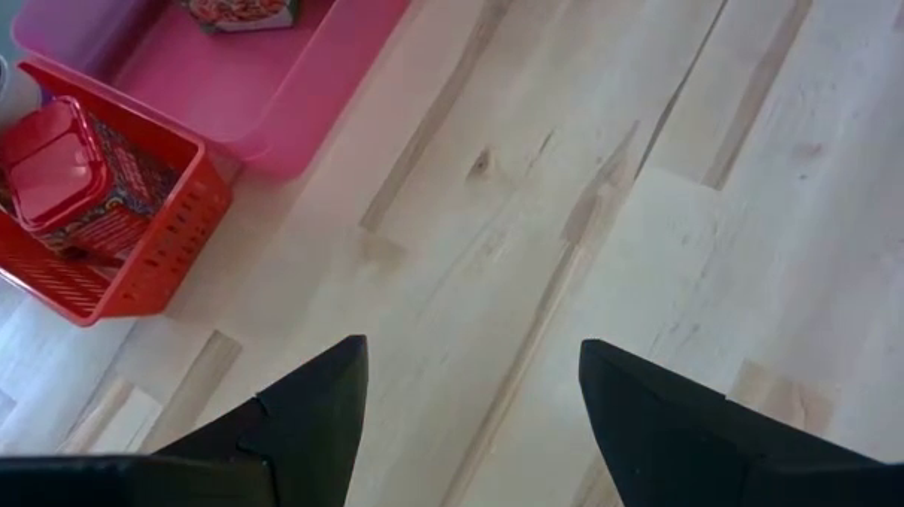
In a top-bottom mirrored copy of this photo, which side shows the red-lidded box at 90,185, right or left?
Left
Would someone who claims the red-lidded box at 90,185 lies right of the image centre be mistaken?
Yes
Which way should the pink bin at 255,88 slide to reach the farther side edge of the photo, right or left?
Right
